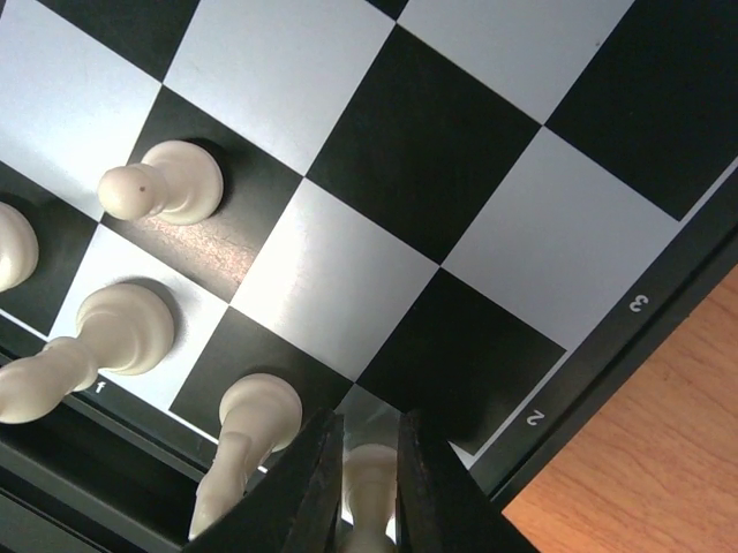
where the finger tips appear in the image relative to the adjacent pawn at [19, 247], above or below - Below.
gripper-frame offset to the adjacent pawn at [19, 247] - Left 0.072 metres, up 0.038 metres, forward 0.011 metres.
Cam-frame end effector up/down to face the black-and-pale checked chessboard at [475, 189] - Up.
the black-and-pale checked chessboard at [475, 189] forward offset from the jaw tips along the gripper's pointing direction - 0.012 metres.
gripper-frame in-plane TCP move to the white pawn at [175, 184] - Left 0.034 metres, up 0.052 metres.
